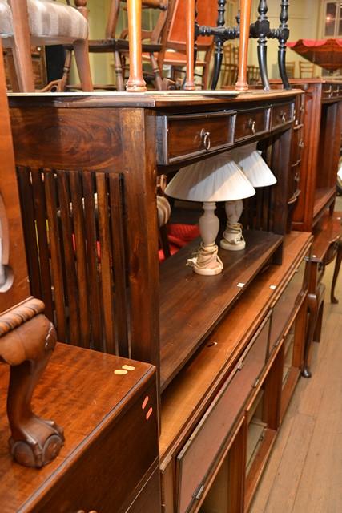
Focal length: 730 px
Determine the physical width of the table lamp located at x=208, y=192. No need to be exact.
Looks like 0.3 metres.
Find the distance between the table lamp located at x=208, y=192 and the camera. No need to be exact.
It's about 2.6 metres away.
